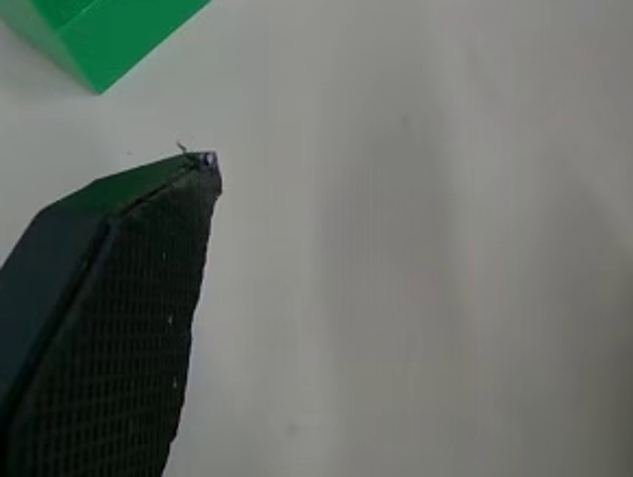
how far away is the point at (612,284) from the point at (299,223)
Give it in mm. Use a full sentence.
The direct distance between the point at (299,223) and the point at (612,284) works out to 51 mm.

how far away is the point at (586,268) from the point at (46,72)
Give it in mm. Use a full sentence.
The direct distance between the point at (46,72) and the point at (586,268) works out to 111 mm.

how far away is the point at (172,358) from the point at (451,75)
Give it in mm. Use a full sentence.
The direct distance between the point at (451,75) and the point at (172,358) works out to 87 mm.

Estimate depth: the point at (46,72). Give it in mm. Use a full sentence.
The point at (46,72) has a depth from the camera of 174 mm.

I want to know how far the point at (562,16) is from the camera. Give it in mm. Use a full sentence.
The range from the camera to the point at (562,16) is 155 mm.

